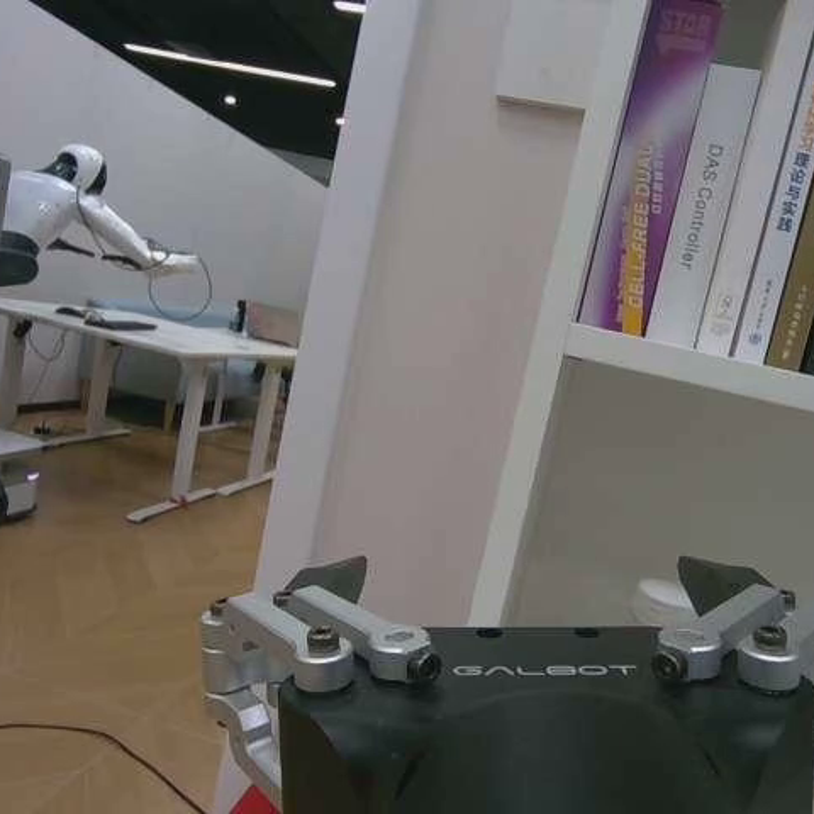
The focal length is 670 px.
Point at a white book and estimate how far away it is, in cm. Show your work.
Location: (726, 109)
Edge pixels: (679, 198), (727, 210)
Size in the image = sqrt((727 - 679)**2 + (210 - 198)**2) = 49 px
Real size ~ 2.9 cm
Distance = focal length * real size / size in the image = 670 * 2.9 / 49 = 39.7 cm
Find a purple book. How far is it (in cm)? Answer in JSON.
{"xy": [680, 26], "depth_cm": 39.3}
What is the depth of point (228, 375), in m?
4.459
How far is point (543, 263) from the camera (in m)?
0.607
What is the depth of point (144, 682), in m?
1.722
